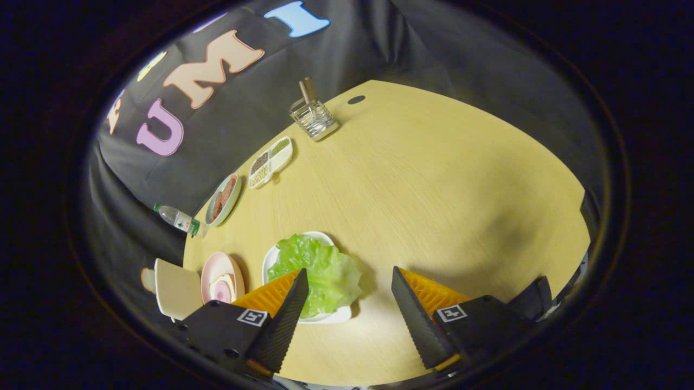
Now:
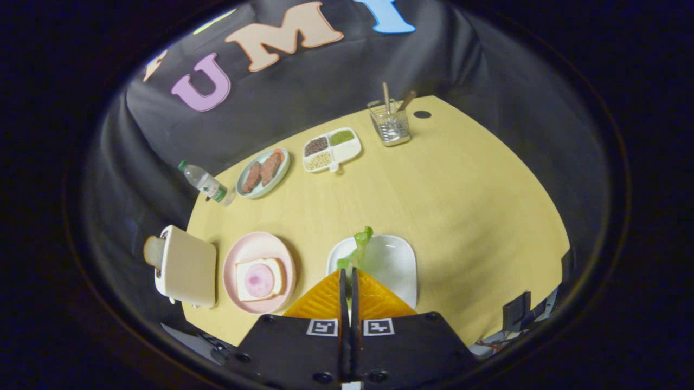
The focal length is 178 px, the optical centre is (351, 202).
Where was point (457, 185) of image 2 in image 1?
[390, 156]
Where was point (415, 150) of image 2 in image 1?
[345, 136]
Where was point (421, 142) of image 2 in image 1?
[351, 126]
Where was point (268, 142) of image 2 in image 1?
[231, 171]
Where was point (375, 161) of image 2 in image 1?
[306, 160]
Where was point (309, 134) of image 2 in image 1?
[258, 153]
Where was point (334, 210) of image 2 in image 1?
[271, 219]
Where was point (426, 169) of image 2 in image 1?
[354, 151]
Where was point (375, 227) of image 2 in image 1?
[301, 228]
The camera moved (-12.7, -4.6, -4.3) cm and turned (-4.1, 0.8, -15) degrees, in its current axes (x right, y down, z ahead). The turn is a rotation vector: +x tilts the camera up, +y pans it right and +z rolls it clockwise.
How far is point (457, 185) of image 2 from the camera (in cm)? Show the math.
In image 1: (390, 156)
Lens distortion: too large to triangulate
Estimated depth ≈ 30.4 cm
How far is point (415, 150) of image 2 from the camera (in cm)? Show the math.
In image 1: (345, 136)
Lens distortion: too large to triangulate
Estimated depth ≈ 39.5 cm
